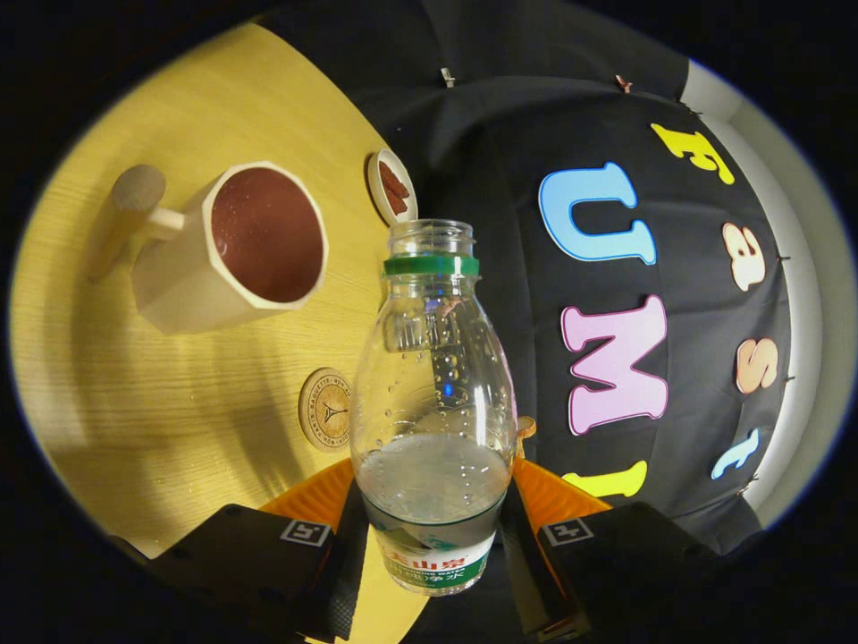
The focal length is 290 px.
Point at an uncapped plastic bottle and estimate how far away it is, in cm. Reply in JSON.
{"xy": [433, 385], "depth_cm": 8.7}
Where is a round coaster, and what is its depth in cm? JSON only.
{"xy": [325, 409], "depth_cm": 25.8}
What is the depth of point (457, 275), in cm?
9.1
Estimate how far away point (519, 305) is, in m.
0.64
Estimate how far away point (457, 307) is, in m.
0.09
